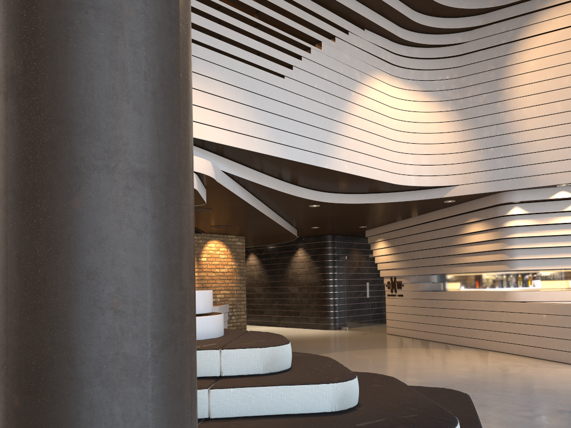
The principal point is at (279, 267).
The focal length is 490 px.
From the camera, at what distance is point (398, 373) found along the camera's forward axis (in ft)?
22.7

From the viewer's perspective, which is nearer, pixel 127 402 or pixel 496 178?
pixel 127 402

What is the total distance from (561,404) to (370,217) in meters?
6.19

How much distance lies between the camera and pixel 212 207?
771 centimetres

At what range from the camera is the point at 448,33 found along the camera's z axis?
26.8 feet

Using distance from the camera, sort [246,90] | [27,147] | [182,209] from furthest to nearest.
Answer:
[246,90] → [182,209] → [27,147]

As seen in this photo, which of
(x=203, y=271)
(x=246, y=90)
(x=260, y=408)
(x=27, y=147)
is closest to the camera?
(x=27, y=147)

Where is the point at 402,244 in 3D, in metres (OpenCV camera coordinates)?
(2.85, -0.53, 11.36)

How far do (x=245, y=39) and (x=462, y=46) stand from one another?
4.22 metres

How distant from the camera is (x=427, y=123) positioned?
8252mm

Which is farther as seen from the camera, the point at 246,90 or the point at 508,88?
the point at 508,88

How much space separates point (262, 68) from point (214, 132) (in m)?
1.25

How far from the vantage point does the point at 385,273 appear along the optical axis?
487 inches

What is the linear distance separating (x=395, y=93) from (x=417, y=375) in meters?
4.53

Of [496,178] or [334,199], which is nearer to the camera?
[496,178]

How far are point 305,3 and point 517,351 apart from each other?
21.2ft

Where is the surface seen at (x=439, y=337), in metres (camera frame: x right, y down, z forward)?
(3.37, 1.50, 10.41)

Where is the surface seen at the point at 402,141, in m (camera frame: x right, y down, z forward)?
(2.02, -2.07, 8.10)

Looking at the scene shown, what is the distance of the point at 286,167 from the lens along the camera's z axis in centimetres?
670

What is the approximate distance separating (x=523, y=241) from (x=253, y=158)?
489 cm

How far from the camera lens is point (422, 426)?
2.48 meters

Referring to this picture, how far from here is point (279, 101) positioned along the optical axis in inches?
244

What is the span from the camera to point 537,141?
24.7 feet
